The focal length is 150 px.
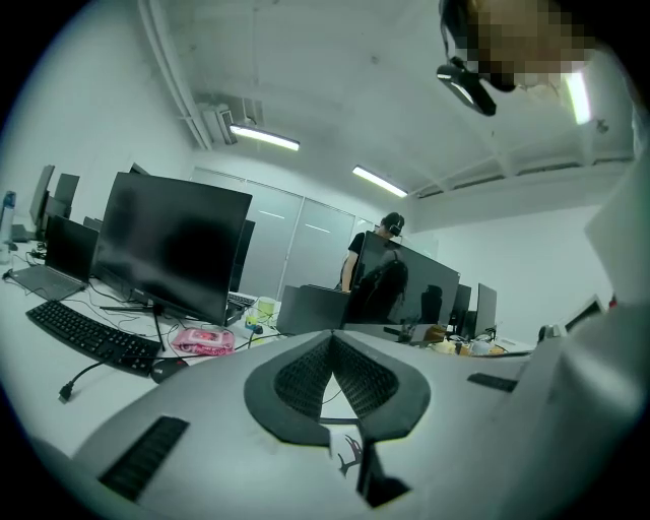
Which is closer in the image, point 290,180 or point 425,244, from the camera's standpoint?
point 290,180

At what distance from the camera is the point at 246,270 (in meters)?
2.65

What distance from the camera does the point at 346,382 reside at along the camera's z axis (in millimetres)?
85

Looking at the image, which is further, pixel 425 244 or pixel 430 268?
pixel 425 244

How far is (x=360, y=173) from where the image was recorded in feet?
8.37

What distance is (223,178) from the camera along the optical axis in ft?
8.12

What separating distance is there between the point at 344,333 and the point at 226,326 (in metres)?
0.55

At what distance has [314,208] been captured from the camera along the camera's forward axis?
304.0 cm

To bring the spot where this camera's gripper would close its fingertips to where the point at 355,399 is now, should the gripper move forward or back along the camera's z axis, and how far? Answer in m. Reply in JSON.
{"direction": "back", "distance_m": 0.036}

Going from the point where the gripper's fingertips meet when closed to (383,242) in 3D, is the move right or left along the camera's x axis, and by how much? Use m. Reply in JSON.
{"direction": "right", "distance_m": 0.164}

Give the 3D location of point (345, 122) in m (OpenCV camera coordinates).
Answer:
(0.313, -2.390, 2.159)

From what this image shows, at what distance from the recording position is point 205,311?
33.4 centimetres

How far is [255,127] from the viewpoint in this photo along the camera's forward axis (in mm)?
2030

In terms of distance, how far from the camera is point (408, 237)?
12.589 feet

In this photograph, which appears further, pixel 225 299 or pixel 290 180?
pixel 290 180

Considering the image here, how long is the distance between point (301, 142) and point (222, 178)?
1814 mm

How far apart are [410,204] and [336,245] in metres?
2.55

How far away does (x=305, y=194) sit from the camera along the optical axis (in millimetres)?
2970

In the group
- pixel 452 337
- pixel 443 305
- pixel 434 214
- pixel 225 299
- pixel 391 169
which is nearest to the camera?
pixel 225 299

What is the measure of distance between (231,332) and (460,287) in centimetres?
169.8

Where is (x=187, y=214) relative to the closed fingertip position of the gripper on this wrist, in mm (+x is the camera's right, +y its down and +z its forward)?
(-378, -167, 201)

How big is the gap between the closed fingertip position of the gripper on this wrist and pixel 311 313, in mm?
454

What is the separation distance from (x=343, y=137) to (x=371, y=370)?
351.1cm

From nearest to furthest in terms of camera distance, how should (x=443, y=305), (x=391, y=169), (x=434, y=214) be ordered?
(x=443, y=305) < (x=391, y=169) < (x=434, y=214)

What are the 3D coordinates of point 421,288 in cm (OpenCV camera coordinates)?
(36.4, 12.0, 53.3)

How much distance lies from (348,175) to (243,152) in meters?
2.36

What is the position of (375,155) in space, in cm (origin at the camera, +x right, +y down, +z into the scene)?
(100.5, -217.8, 282.8)
